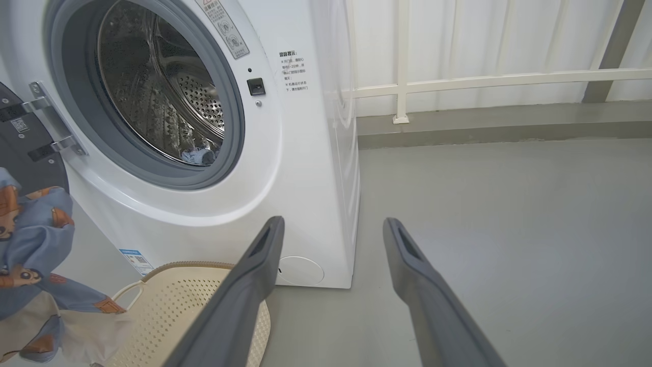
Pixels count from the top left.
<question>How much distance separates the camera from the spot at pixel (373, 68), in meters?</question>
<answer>1.047 m</answer>
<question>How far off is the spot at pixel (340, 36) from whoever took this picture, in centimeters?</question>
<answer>43.5 cm</answer>
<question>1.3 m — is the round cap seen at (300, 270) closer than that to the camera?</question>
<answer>yes</answer>
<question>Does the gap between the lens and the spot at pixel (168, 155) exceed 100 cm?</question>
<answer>no</answer>
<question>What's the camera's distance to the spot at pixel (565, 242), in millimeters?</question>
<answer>583 mm</answer>
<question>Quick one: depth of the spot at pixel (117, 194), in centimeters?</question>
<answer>50.0 cm</answer>
